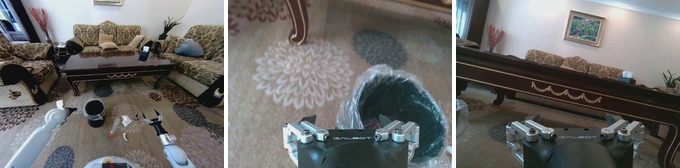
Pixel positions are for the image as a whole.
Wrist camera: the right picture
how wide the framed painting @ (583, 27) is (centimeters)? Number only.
81.7
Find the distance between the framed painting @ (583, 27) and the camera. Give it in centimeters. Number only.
304.1
